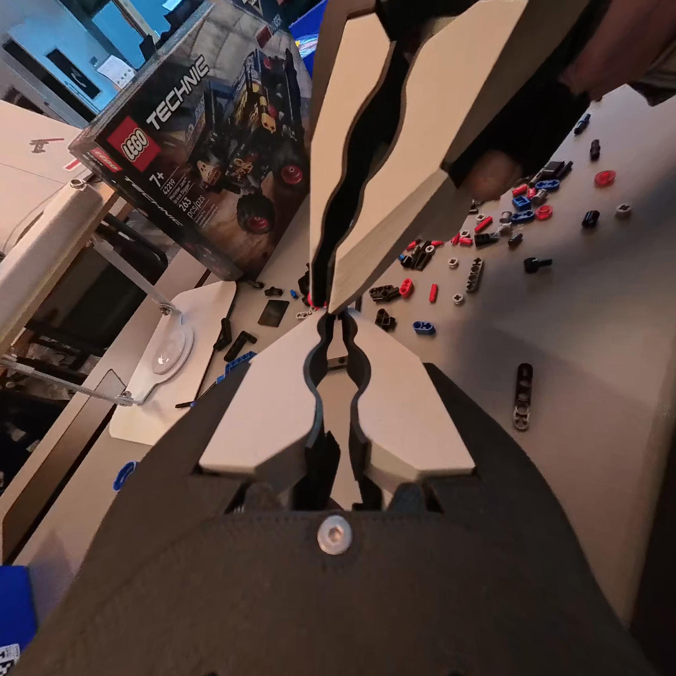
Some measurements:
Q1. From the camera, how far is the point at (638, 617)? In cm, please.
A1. 10.8 centimetres.

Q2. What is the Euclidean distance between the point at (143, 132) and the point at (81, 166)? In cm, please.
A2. 10.9 centimetres.

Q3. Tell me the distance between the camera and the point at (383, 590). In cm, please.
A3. 4.3 centimetres.

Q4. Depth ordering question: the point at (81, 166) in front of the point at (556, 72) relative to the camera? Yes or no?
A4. No.

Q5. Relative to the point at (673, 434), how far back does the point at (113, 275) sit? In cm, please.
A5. 103.6 centimetres.

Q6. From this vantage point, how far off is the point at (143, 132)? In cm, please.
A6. 24.3 centimetres.

